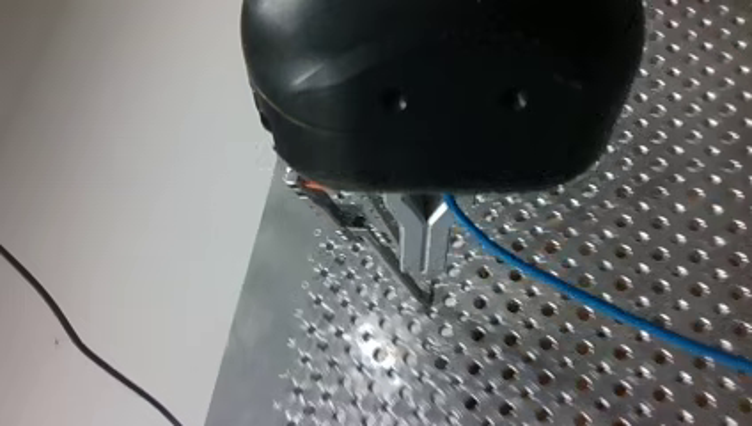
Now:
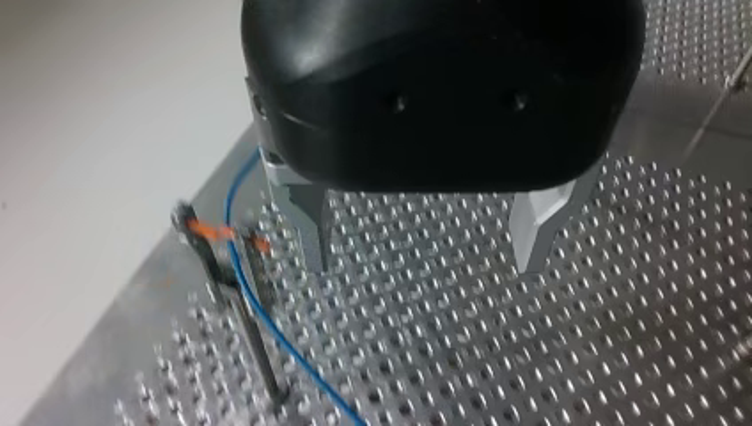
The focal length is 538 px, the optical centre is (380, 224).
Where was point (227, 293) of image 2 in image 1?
[357, 231]
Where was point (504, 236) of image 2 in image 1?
hidden
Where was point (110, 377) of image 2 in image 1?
[275, 320]
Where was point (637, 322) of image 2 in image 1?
out of view
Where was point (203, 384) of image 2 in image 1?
[355, 305]
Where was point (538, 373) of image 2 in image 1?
[679, 207]
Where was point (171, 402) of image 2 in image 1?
[333, 327]
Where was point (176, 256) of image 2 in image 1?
[288, 198]
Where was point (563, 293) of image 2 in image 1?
[687, 115]
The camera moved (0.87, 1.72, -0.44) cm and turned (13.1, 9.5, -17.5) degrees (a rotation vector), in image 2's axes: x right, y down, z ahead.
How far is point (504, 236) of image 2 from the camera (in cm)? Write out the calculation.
In image 1: hidden, so can't triangulate
Estimated depth ≈ 41.5 cm
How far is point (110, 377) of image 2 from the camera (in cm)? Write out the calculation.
In image 1: (275, 320)
Lens distortion: small
With the camera's turn undone = (275, 320) rotated by (-13.1, -9.5, 17.5) degrees = (121, 406)
Parallax in y = 406 - 377 = 29 px
Pixels from centre = 406 - 224 = 182 px
Depth = (focal length * move down - pixels from centre * move ahead) / parallax = (538 * 1.72 - 182 * (-0.44)) / 29 = (925.36 - (-80.08)) / 29 = 1005.44 / 29 = 34.7 cm
